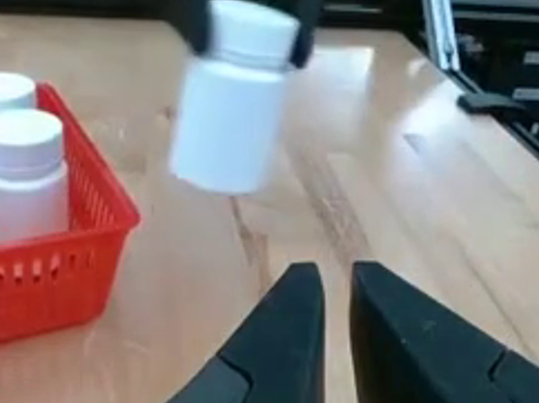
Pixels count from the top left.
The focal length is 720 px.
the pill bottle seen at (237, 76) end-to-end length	7 centimetres.
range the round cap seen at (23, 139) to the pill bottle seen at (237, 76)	10 centimetres.
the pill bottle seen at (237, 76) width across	4 centimetres.
